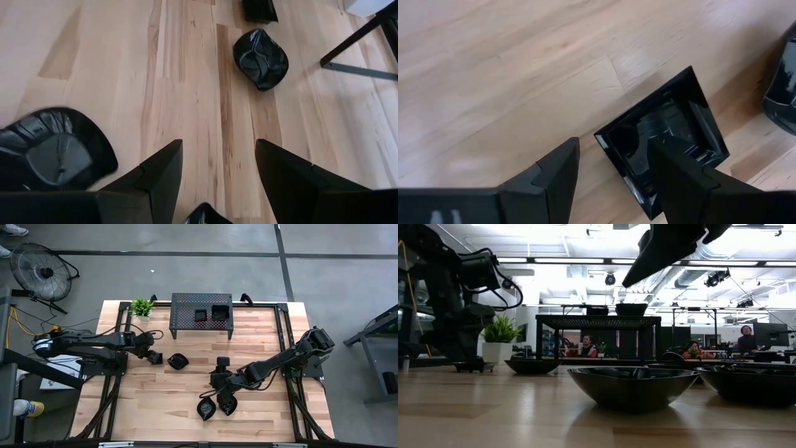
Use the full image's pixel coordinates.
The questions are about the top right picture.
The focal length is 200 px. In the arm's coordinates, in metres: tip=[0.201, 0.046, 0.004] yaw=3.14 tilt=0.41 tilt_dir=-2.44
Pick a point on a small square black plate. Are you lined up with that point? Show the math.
Small square black plate: at (675, 120)
Spot straight below the gripper: (616, 148)
Gap right in the image ~ 0.035 m
Gap up in the image ~ 0.014 m
Image right, in the arm's axes = (cos(yaw), sin(yaw)) = (cos(3.14), sin(3.14)) = (-1.000, 0.002)
Image up, in the arm's axes = (-sin(yaw), cos(yaw)) = (-0.002, -1.000)
Move = gap right * image right + gap up * image up = 0.035 * (-1.000, 0.002) + 0.014 * (-0.002, -1.000) = (-0.035, -0.014) m
New position = tip + move = (0.201, 0.046) + (-0.035, -0.014) = (0.166, 0.032) m
Length of the move = sqrt((-0.035)**2 + (-0.014)**2) = 0.038 m
Lined up (within 0.02 m)? 0.038 >= 0.02, so no
